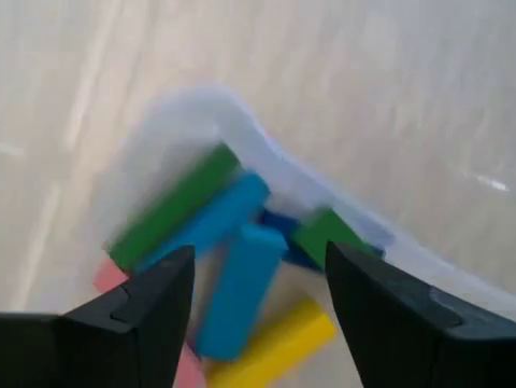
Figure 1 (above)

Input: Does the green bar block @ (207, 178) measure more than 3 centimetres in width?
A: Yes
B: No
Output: B
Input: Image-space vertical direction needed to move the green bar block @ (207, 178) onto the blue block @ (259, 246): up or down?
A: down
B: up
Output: A
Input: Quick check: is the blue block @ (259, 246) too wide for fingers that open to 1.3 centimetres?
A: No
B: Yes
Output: B
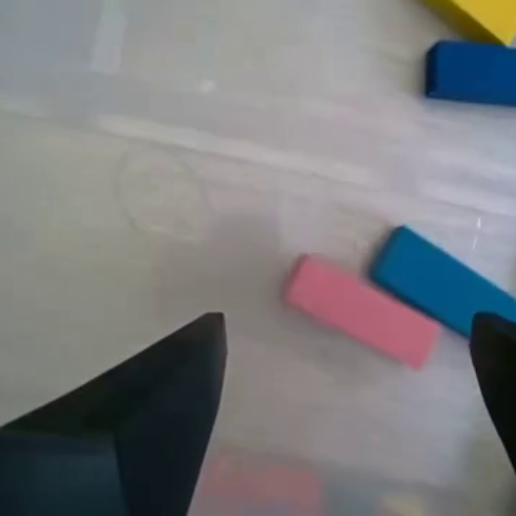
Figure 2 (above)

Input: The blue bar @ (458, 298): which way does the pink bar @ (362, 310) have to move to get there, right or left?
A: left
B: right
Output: B
